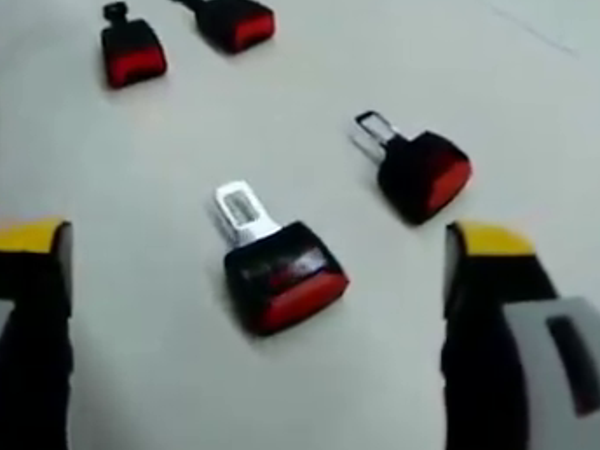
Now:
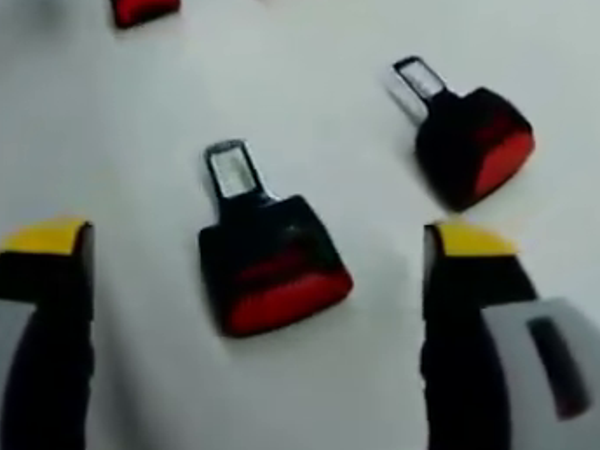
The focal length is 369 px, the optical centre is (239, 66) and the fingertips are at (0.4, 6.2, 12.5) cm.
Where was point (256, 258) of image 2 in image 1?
[273, 272]
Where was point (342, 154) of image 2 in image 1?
[321, 190]
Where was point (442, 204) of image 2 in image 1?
[404, 221]
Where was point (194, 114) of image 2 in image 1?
[194, 163]
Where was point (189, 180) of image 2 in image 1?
[200, 217]
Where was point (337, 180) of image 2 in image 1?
[320, 210]
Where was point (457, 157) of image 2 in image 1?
[412, 185]
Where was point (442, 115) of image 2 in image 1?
[396, 155]
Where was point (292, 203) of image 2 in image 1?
[294, 227]
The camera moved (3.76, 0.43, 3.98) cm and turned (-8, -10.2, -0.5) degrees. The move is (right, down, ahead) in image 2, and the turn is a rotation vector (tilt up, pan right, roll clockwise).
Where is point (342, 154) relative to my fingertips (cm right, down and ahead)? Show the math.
Same point in image 1: (321, 190)
Lens distortion: small
With the camera's turn undone = (321, 190) rotated by (8, 10.2, 0.5) degrees = (388, 141)
Disparity in x = 388 − 342 = 46 px
Pixels from centre = 388 − 239 = 149 px
Depth = (focal length × move right − pixels from centre × move ahead) / disparity = (369 × 3.76 − 149 × 3.98) / 46 = (1387.44 − 593.02) / 46 = 794.42 / 46 = 17.3 cm
Right of the camera ≈ 5.1 cm
Down from the camera ≈ 4.3 cm
Offset = (right, down, depth) − fingertips = (5.1, 4.3, 17.3) − (0.4, 6.2, 12.5) = (4.7, -1.9, 4.8) cm
Would the fingertips close on that exact spot? no
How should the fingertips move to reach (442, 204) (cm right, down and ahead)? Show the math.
Same point in image 1: (404, 221)
Lens distortion: too large to triangulate
Depth by eye ≈ 14.4 cm
Right of the camera ≈ 9.4 cm
Down from the camera ≈ 6.4 cm
Offset = (right, down, depth) − fingertips = (9.4, 6.4, 14.4) − (0.4, 6.2, 12.5) = (9.0, 0.2, 1.9) cm
Would the fingertips close on that exact spot? no
